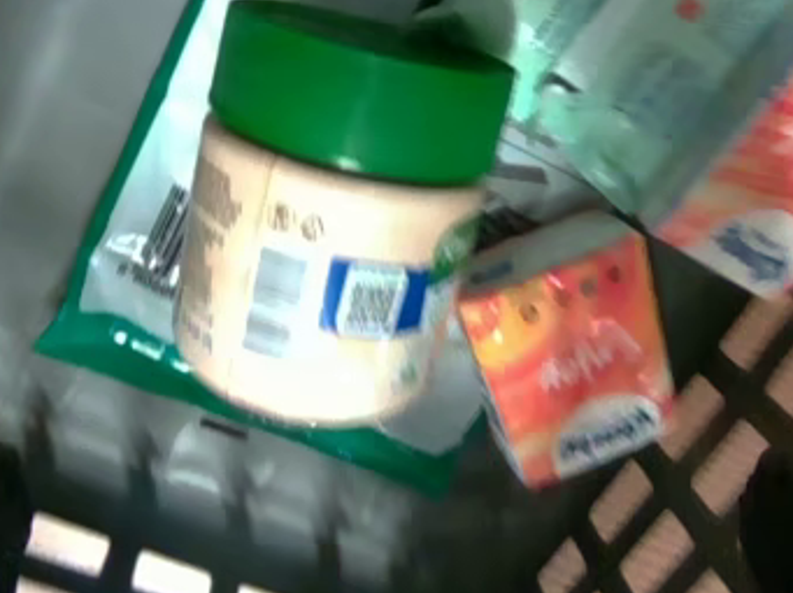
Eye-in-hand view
- What lateral offset separates the orange tissue pack at column 556, row 310 from the gripper's fingertips in m? Use a full sentence.
- Lining my fingers up with the orange tissue pack at column 556, row 310 takes a sideways move of 0.048 m right.
- If the hand keeps moving straight where it points, how far until the fingertips are level with the orange tissue pack at column 556, row 310 in m? Use a full sentence.
- The remaining forward travel before the fingers are even with the orange tissue pack at column 556, row 310 is 0.100 m.
